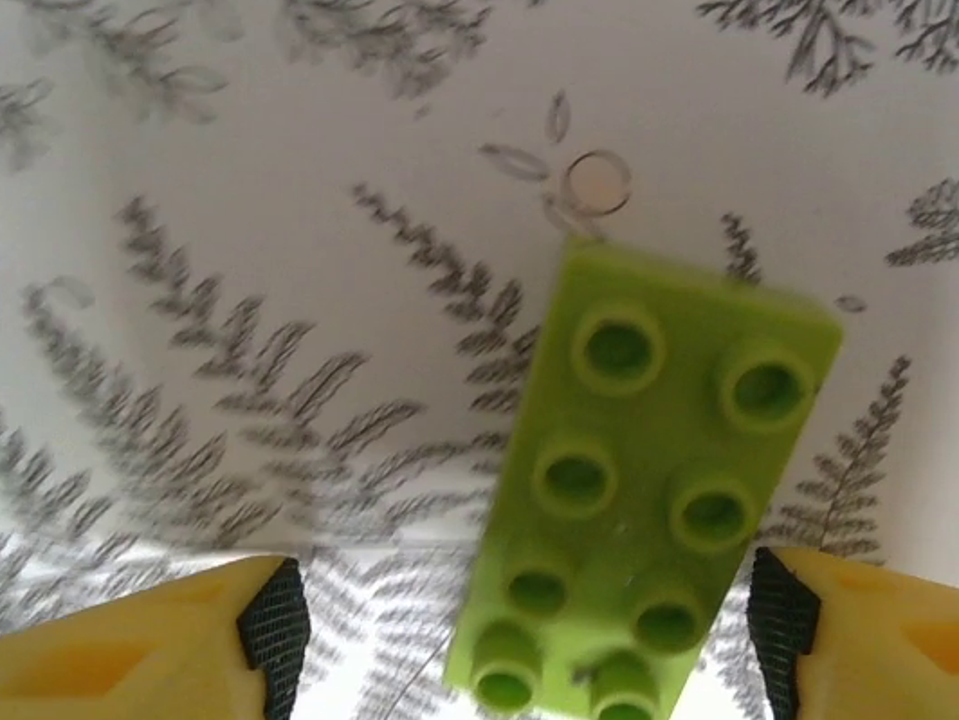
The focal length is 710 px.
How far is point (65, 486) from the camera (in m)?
0.10
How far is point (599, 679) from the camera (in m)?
0.09
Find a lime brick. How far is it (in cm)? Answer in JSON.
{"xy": [658, 497], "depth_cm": 8.3}
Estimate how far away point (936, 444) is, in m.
0.09
